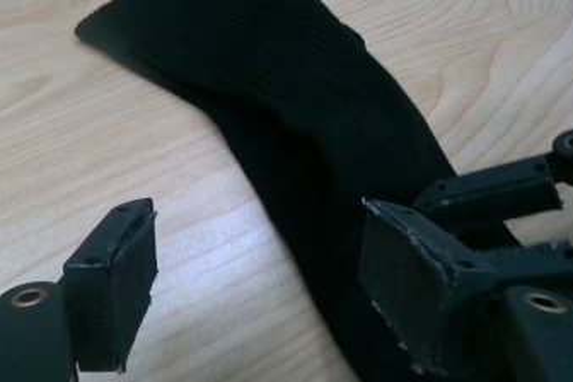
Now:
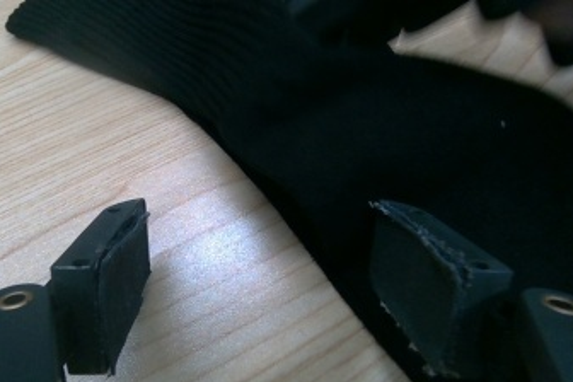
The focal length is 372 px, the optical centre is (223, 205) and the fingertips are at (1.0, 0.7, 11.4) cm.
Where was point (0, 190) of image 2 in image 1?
[11, 218]
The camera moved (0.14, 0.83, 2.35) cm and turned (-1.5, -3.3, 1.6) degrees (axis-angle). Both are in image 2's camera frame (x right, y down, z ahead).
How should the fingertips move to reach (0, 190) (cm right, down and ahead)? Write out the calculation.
In image 1: (11, 218)
Lens distortion: small
Corrected for the turn = (11, 218) rotated by (1.5, 3.3, -1.6) degrees = (39, 213)
Shift in x = 39 − 0 = 39 px
Pixels from centre = 39 − 223 = -184 px
Depth = (focal length × move right − pixels from centre × move ahead) / shift = (372 × 0.14 − (-184) × 2.35) / 39 = (52.08 − (-432.4)) / 39 = 484.48 / 39 = 12.4 cm
Right of the camera = (x − centre x) × depth / focal length = (0 − 223) × 12.4 / 372 = -7.4 cm
Down from the camera = (y − centre y) × depth / focal length = (190 − 205) × 12.4 / 372 = -0.5 cm
From the fingertips = (right, down, depth) − fingertips = (-7.4, -0.5, 12.4) − (1.0, 0.7, 11.4) = (-8.4, -1.2, 1.0) cm
Between the fingers? no
